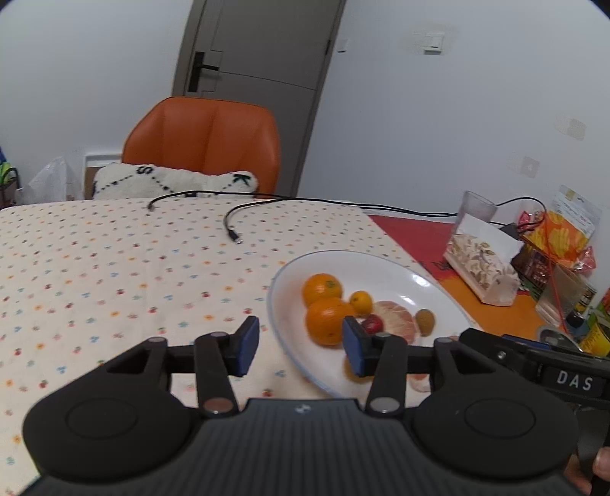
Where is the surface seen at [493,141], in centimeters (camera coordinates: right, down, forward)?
(60.7, -36.0, 69.9)

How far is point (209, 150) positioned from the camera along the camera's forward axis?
0.785 meters

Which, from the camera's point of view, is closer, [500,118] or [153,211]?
[153,211]

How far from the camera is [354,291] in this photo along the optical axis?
30.9 cm

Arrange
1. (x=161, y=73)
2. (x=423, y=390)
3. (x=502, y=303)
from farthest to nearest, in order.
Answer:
(x=161, y=73) → (x=502, y=303) → (x=423, y=390)

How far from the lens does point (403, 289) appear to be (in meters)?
0.313

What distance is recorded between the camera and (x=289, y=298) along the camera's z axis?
253mm

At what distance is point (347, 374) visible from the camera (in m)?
0.214

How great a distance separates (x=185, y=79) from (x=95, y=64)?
55.7cm

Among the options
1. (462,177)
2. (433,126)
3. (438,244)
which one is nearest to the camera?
(438,244)

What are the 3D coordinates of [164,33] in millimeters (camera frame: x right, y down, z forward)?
(-739, -1188, 1030)

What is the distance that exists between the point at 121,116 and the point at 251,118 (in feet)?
3.354

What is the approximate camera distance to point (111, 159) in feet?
4.185

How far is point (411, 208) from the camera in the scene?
104.7 centimetres

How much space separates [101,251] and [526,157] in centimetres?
99.6

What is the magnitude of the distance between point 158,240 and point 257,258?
12.9cm

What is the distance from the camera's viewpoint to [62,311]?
0.187 m

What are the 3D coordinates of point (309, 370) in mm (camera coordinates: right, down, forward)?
(4, 79, 183)

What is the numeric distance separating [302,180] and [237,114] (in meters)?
1.096

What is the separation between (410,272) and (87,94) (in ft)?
5.665

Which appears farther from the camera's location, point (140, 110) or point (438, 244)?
point (140, 110)

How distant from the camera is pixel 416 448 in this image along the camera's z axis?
0.147 ft

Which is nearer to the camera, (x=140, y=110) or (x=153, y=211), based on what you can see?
(x=153, y=211)
